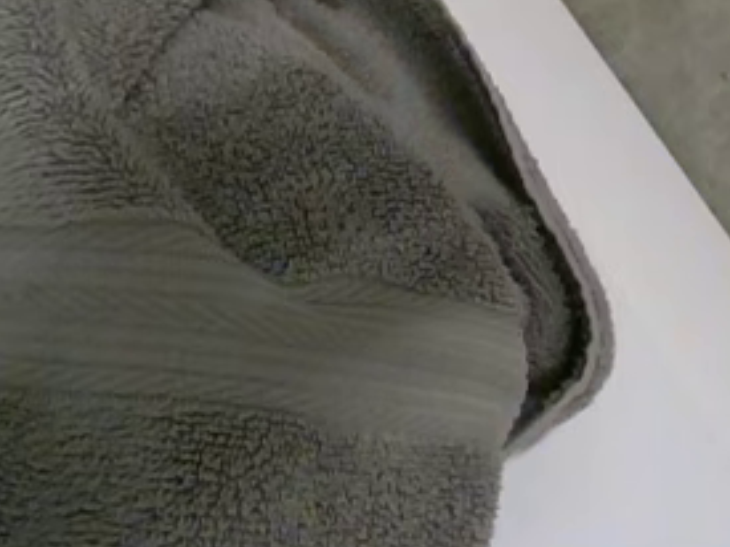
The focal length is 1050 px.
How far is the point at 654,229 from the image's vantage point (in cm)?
56.6

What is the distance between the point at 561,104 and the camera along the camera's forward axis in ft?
1.900

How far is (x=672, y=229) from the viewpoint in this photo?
58.3 centimetres

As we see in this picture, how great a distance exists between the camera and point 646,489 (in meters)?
0.422

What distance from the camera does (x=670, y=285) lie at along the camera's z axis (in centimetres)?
54.0
